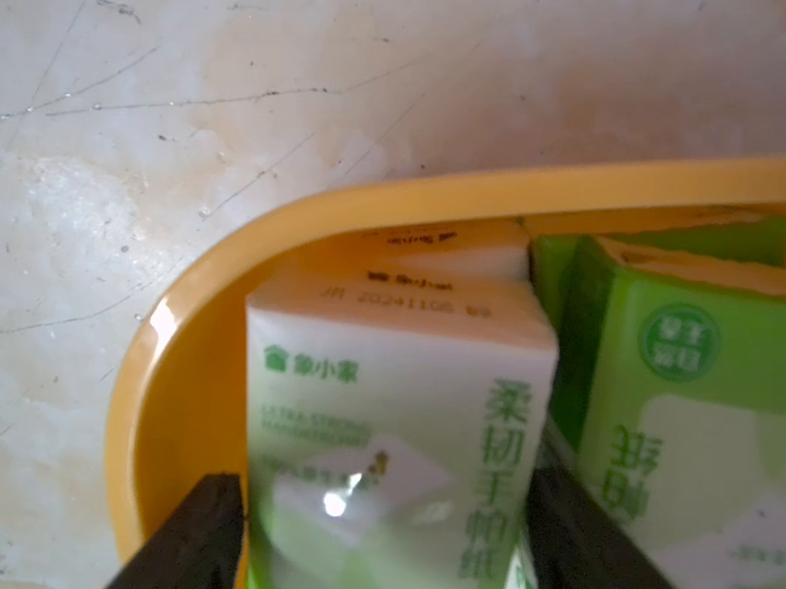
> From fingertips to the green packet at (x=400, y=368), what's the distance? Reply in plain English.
Straight-line range from the fingertips to the green packet at (x=400, y=368): 1.3 in.
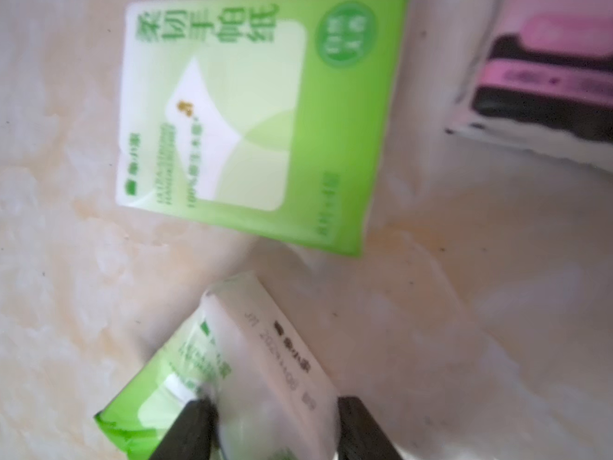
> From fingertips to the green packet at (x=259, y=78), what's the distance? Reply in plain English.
Straight-line range from the fingertips to the green packet at (x=259, y=78): 3.6 in.
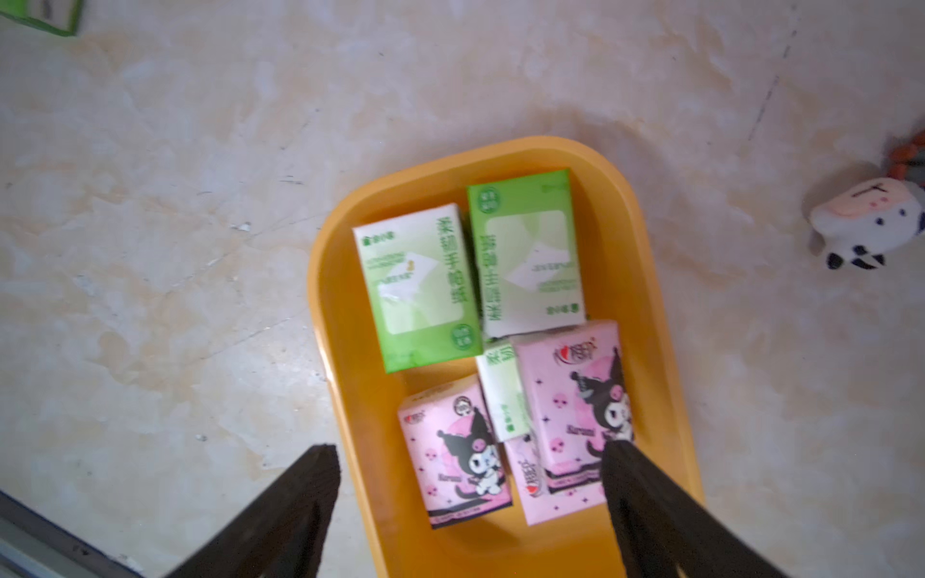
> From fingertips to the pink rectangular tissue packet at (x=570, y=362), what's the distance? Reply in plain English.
Straight-line range from the fingertips to the pink rectangular tissue packet at (x=570, y=362): 3.4 in.
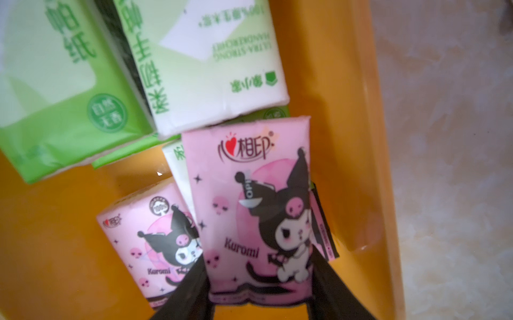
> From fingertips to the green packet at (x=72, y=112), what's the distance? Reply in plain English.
Straight-line range from the fingertips to the green packet at (x=72, y=112): 3.8 in.
